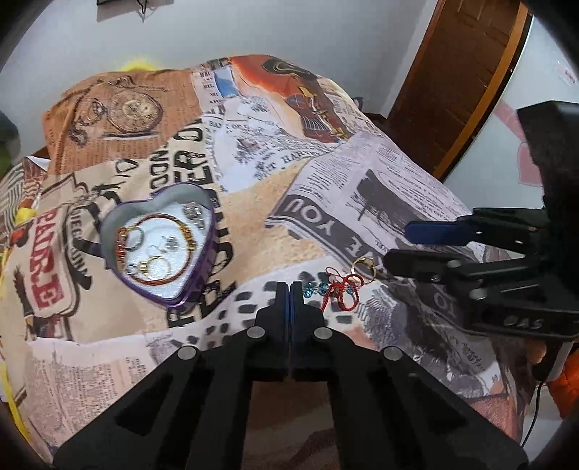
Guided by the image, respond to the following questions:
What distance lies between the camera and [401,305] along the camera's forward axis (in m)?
0.13

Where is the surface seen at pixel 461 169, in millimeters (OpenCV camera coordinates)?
(909, -335, 885)

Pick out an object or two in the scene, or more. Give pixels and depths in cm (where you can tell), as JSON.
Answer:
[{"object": "purple heart-shaped tin", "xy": [197, 285], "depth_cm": 14.8}, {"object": "printed bedspread", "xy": [253, 224], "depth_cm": 18.3}, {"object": "wooden door", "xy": [460, 83]}, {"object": "gold ring", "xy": [366, 263]}]

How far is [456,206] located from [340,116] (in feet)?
1.00

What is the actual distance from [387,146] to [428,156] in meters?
1.67

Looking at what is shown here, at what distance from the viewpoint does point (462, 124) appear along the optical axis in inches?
45.50

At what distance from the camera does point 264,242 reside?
15.8cm

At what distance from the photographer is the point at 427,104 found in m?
1.36

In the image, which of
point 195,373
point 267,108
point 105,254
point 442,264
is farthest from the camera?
point 267,108

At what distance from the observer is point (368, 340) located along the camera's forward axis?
0.12 metres

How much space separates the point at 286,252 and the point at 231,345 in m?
0.08

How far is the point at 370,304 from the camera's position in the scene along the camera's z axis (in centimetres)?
13.2

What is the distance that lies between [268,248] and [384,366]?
10.8 centimetres

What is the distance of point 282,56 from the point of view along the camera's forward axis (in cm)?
106.5

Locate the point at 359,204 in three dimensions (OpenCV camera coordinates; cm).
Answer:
(6.3, -2.7, 19.7)

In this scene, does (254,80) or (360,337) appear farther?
(254,80)

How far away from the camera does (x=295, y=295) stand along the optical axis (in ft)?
0.36

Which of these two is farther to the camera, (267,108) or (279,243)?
(267,108)
